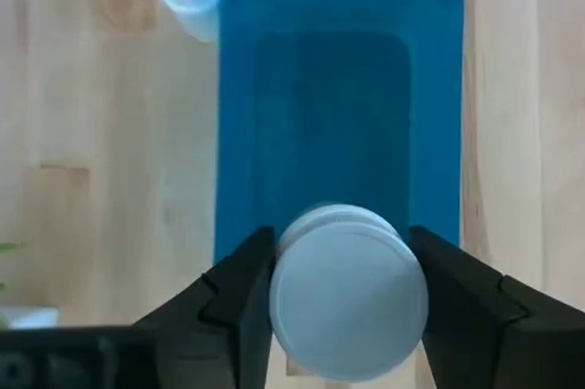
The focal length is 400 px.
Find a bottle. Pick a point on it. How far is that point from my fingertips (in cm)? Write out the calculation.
Where the fingertips would meet: at (349, 248), depth ≈ 10.9 cm
Bottle: at (348, 292), depth ≈ 8.5 cm
Ahead = object depth - fingertip depth = 8.5 - 10.9 = -2.4 cm
Right of the fingertips ≈ -0.2 cm
Down from the fingertips ≈ 0.6 cm
Straight-line distance = √(ahead² + right² + down²) = √((-2.4)² + (-0.2)² + 0.6²) = 2.5 cm
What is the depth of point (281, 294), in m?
0.086
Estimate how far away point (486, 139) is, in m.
0.272
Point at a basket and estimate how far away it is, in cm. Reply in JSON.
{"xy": [338, 109], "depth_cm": 27.1}
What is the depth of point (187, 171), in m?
0.270
